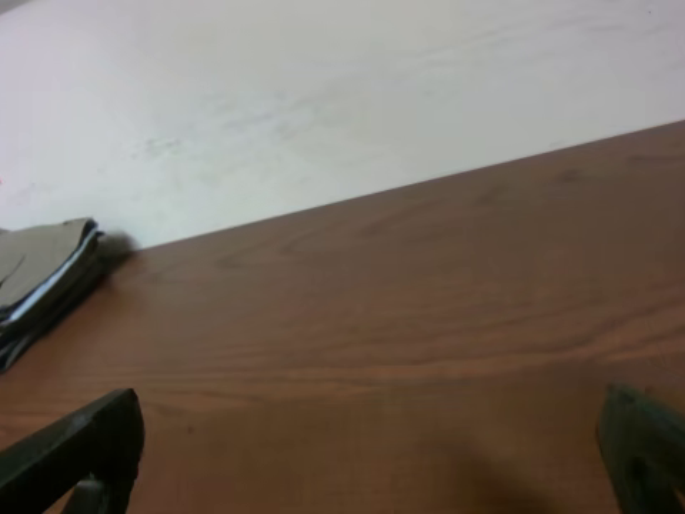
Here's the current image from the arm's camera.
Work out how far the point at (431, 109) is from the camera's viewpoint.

Approximately 535 mm.

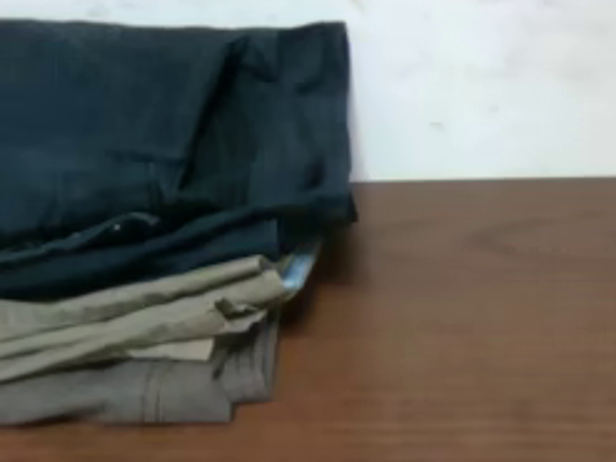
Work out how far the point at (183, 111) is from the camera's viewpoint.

Approximately 479 mm.

